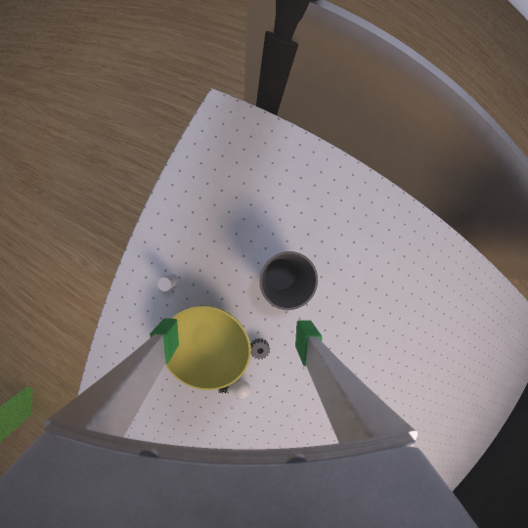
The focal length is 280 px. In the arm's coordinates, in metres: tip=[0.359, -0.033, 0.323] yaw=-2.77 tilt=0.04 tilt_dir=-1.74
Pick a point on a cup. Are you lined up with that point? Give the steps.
Cup: pixel (288, 281)
Going straight down, the gripper lands at: (238, 279)
Offset right in the image: about 0.075 m
Offset up in the image: about -0.002 m
Image right, in the arm's axes = (cos(yaw), sin(yaw)) = (cos(-2.77), sin(-2.77)) = (-0.932, -0.363)
Image up, in the arm's axes = (-sin(yaw), cos(yaw)) = (0.363, -0.932)
Move = offset right * image right + offset up * image up = 0.075 * (-0.932, -0.363) + (-0.002) * (0.363, -0.932) = (-0.071, -0.025) m
Target = tip + move = (0.359, -0.033) + (-0.071, -0.025) = (0.288, -0.058) m
Distance to move = sqrt((-0.071)^2 + (-0.025)^2) = 0.075 m
Lined up (within 0.02 m)? 0.075 >= 0.02, so no
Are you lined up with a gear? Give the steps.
Gear: pixel (259, 351)
Going straight down, the gripper lands at: (238, 279)
Offset right in the image: about 0.033 m
Offset up in the image: about -0.113 m
Image right, in the arm's axes = (cos(yaw), sin(yaw)) = (cos(-2.77), sin(-2.77)) = (-0.932, -0.363)
Image up, in the arm's axes = (-sin(yaw), cos(yaw)) = (0.363, -0.932)
Move = offset right * image right + offset up * image up = 0.033 * (-0.932, -0.363) + (-0.113) * (0.363, -0.932) = (-0.072, 0.093) m
Target = tip + move = (0.359, -0.033) + (-0.072, 0.093) = (0.287, 0.060) m
Distance to move = sqrt((-0.072)^2 + 0.093^2) = 0.118 m
Lined up (within 0.02 m)? 0.118 >= 0.02, so no
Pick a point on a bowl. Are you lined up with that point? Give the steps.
Bowl: pixel (209, 348)
Going straight down, the gripper lands at: (238, 279)
Offset right in the image: about -0.045 m
Offset up in the image: about -0.110 m
Image right, in the arm's axes = (cos(yaw), sin(yaw)) = (cos(-2.77), sin(-2.77)) = (-0.932, -0.363)
Image up, in the arm's axes = (-sin(yaw), cos(yaw)) = (0.363, -0.932)
Move = offset right * image right + offset up * image up = -0.045 * (-0.932, -0.363) + (-0.110) * (0.363, -0.932) = (0.002, 0.119) m
Target = tip + move = (0.359, -0.033) + (0.002, 0.119) = (0.361, 0.086) m
Distance to move = sqrt(0.002^2 + 0.119^2) = 0.119 m
Lined up (within 0.02 m)? 0.119 >= 0.02, so no
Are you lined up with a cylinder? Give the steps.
Cylinder: pixel (167, 282)
Going straight down, the gripper lands at: (238, 279)
Offset right in the image: about -0.097 m
Offset up in the image: about 0.000 m
Image right, in the arm's axes = (cos(yaw), sin(yaw)) = (cos(-2.77), sin(-2.77)) = (-0.932, -0.363)
Image up, in the arm's axes = (-sin(yaw), cos(yaw)) = (0.363, -0.932)
Move = offset right * image right + offset up * image up = -0.097 * (-0.932, -0.363) + 0.000 * (0.363, -0.932) = (0.090, 0.035) m
Target = tip + move = (0.359, -0.033) + (0.090, 0.035) = (0.449, 0.002) m
Distance to move = sqrt(0.090^2 + 0.035^2) = 0.097 m
Lined up (within 0.02 m)? 0.097 >= 0.02, so no
